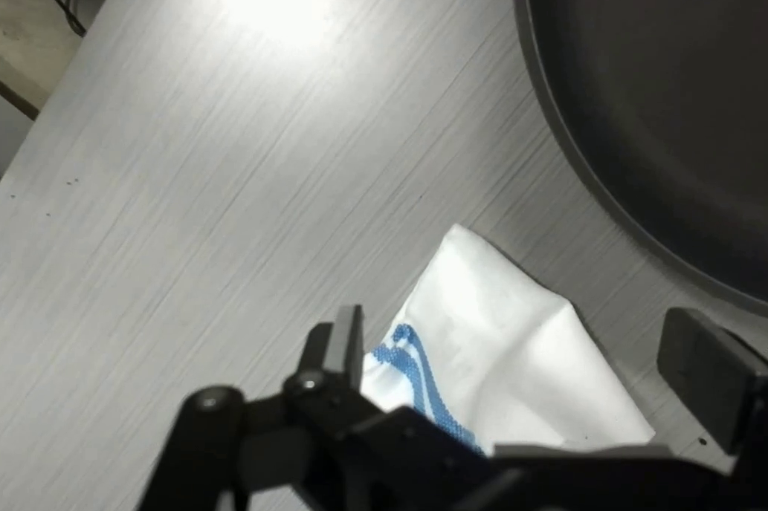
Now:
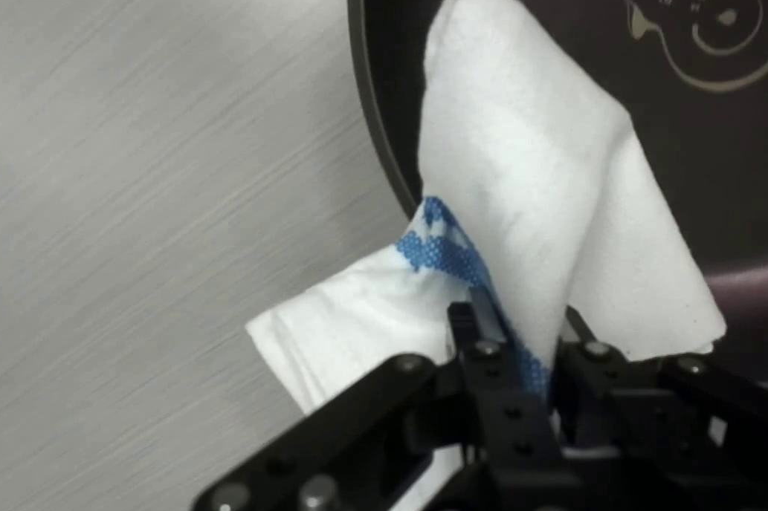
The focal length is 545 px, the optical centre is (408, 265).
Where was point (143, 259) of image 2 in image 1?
hidden
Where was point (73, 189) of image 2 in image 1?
[267, 310]
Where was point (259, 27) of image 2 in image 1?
[411, 110]
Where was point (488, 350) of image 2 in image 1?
on the gripper
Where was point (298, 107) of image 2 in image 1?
[462, 172]
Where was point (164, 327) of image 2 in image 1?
hidden
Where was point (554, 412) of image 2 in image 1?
on the gripper
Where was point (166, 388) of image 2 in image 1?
hidden
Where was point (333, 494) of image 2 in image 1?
on the gripper
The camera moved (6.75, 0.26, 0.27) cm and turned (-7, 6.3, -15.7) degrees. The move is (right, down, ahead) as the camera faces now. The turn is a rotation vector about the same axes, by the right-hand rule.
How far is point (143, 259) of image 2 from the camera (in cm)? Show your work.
Same point in image 1: hidden, so can't triangulate
Estimated depth ≈ 29.7 cm
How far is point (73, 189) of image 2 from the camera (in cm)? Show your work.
Same point in image 1: (267, 310)
Lens distortion: small
Without the rotation = (267, 310) rotated by (7, -6.3, 15.7) degrees = (203, 195)
Parallax in x = 203 - 73 = 130 px
Pixels from centre = 203 - 408 = -205 px
Depth = (focal length · move right - pixels from centre · move ahead) / parallax = (545 · 6.75 - (-205) · 0.27) / 130 = (3678.75 - (-55.35)) / 130 = 3734.1 / 130 = 28.7 cm
